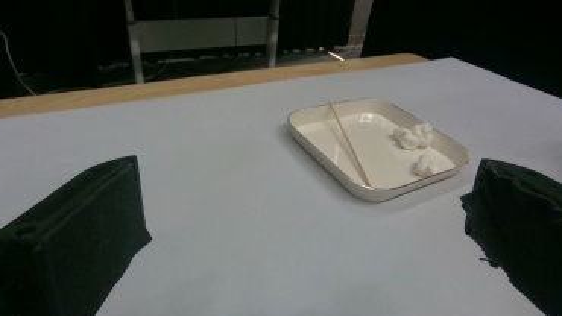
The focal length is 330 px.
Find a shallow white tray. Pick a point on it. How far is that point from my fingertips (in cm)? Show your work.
Where the fingertips would meet: at (301, 178), depth ~ 11.4 cm
Shallow white tray: at (371, 117), depth ~ 41.1 cm
Forward = object depth - fingertip depth = 41.1 - 11.4 = 29.7 cm
Right of the fingertips ~ 11.3 cm
Down from the fingertips ~ -5.6 cm
Total distance = sqrt(forward**2 + right**2 + down**2) = sqrt(29.7**2 + 11.3**2 + (-5.6)**2) = 32.3 cm
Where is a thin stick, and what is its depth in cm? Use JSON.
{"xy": [353, 149], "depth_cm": 34.6}
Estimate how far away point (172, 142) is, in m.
0.334
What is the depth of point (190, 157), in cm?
31.6
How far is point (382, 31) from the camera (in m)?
1.390
